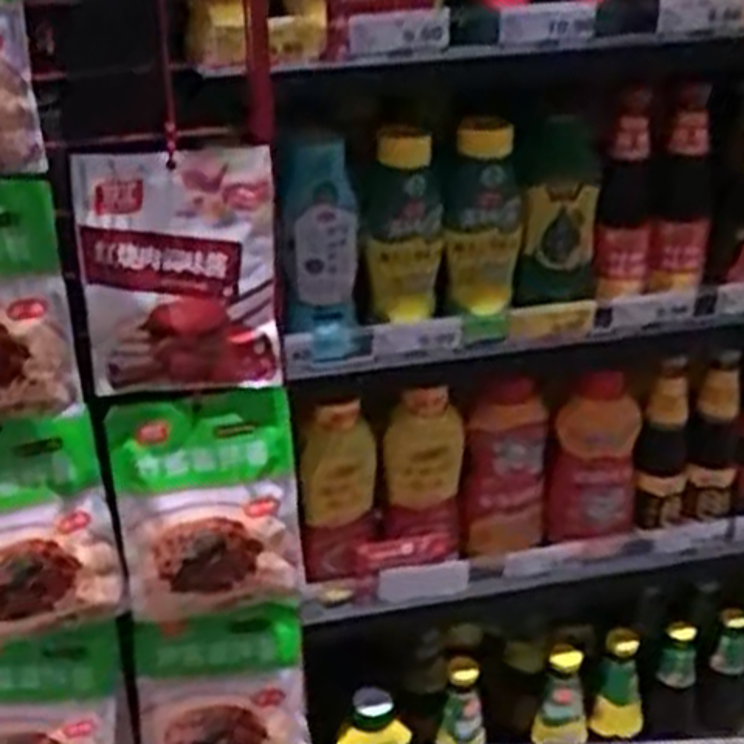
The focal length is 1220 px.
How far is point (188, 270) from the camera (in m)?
0.97
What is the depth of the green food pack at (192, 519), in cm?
107.1
